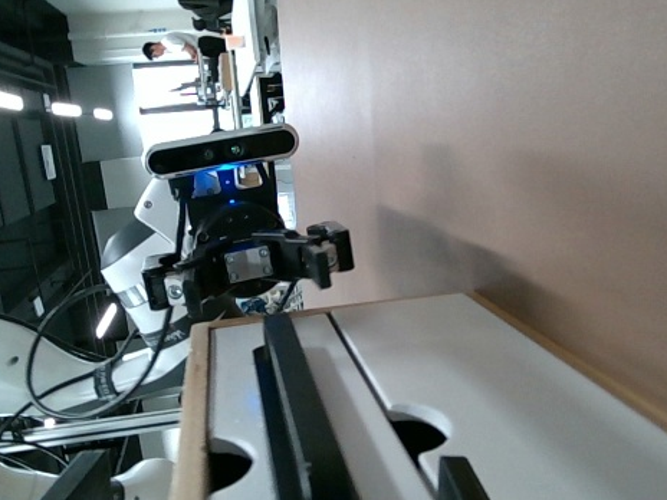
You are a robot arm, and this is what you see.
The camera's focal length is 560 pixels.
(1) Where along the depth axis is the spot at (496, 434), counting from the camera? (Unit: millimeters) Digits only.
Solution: 213
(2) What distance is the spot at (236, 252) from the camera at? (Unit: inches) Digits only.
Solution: 15.0
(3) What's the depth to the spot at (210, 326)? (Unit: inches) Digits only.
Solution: 13.9
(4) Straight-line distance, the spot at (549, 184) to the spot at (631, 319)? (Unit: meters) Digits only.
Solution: 0.090
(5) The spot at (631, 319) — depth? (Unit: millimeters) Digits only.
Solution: 262
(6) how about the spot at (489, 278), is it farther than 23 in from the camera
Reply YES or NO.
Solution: NO.
